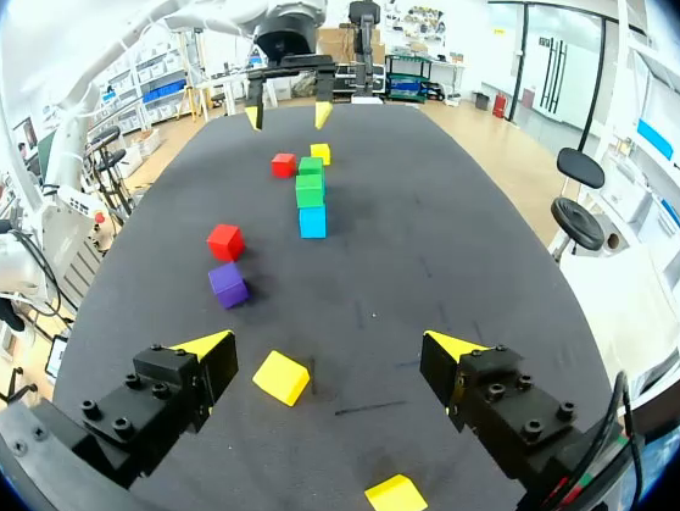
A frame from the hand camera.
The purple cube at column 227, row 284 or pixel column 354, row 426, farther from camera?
The purple cube at column 227, row 284.

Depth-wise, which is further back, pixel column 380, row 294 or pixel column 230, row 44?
Pixel column 230, row 44.

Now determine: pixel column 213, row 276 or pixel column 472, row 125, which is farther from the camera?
Pixel column 472, row 125.

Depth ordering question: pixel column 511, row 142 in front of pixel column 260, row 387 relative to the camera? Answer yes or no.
No.

